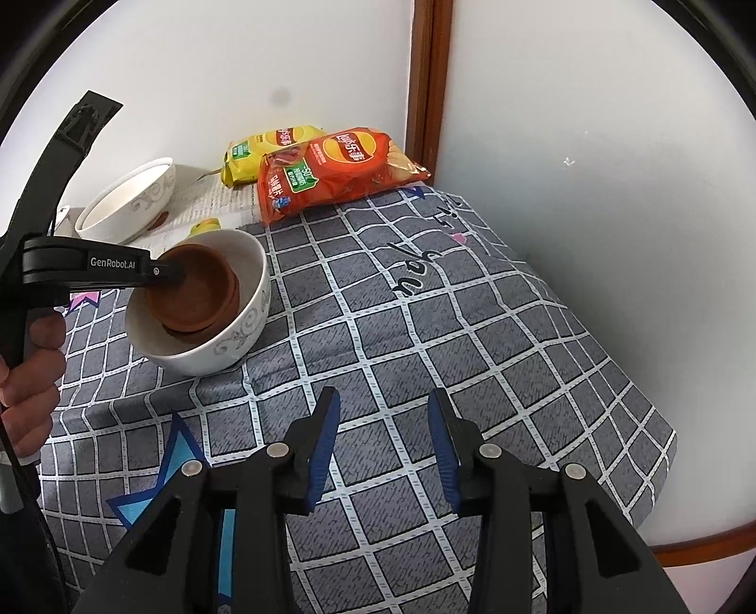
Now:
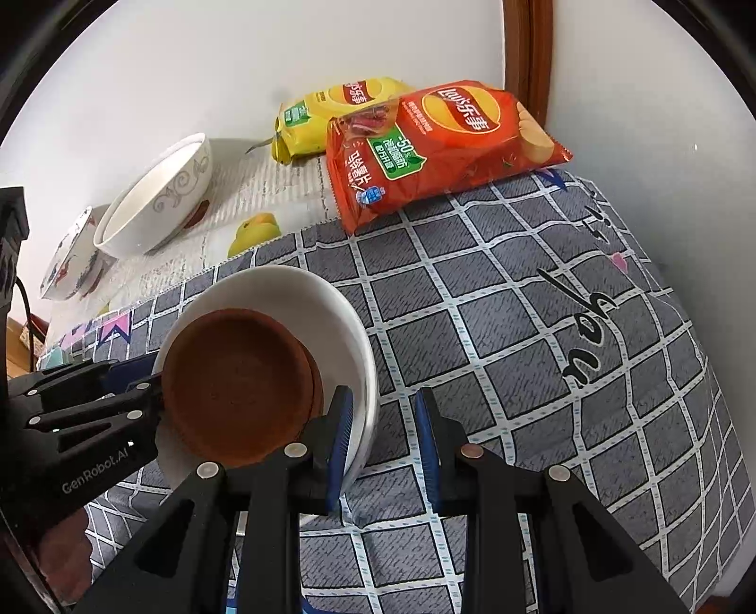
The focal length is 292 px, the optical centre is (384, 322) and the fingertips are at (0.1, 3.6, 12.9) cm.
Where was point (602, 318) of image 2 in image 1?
[428, 262]
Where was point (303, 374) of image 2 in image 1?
[230, 280]
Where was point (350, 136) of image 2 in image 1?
[273, 166]
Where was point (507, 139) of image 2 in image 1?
[376, 165]
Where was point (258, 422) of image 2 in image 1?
[199, 312]
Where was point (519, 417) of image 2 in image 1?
[359, 311]
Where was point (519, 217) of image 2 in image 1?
[382, 216]
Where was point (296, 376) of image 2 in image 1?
[226, 282]
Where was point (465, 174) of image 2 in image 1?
[345, 190]
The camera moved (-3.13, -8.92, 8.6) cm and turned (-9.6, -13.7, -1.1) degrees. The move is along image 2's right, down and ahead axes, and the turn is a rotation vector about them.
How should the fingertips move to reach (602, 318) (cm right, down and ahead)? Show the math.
Same point in image 1: (428, 262)
Lens distortion: large, but it mostly cancels out here
Without the rotation = (428, 262) rotated by (9.6, 13.7, 1.1) degrees = (510, 204)
Disparity in y = 204 − 318 = -114 px
Pixels from centre = 204 − 322 = -118 px
Depth = (focal length × move down − pixels from centre × move ahead) ÷ disparity = (292 × (-8.92) − (-118) × 8.6) ÷ (-114) = (-2604.64 − (-1014.8)) ÷ (-114) = -1589.84 ÷ (-114) = 13.9 cm
Right of the camera ≈ 13.1 cm
Down from the camera ≈ -0.2 cm
From the fingertips = (right, down, depth) − fingertips = (13.1, -0.2, 13.9) − (0.1, 3.6, 12.9) = (13.0, -3.8, 1.0) cm
Would the fingertips close on that exact spot? no
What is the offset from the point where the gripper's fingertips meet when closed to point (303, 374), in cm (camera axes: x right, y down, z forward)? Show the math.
Same point in image 1: (230, 280)
Lens distortion: large, but it mostly cancels out here
Without the rotation = (230, 280) rotated by (9.6, 13.7, 1.1) degrees = (308, 232)
Disparity in y = 232 − 374 = -142 px
Pixels from centre = 232 − 322 = -90 px
Depth = (focal length × move down − pixels from centre × move ahead) ÷ disparity = (292 × (-8.92) − (-90) × 8.6) ÷ (-142) = (-2604.64 − (-774)) ÷ (-142) = -1830.64 ÷ (-142) = 12.9 cm
Right of the camera ≈ -3.7 cm
Down from the camera ≈ 2.4 cm
From the fingertips = (right, down, depth) − fingertips = (-3.7, 2.4, 12.9) − (0.1, 3.6, 12.9) = (-3.8, -1.2, 0.0) cm
Would the fingertips close on that exact spot? maybe
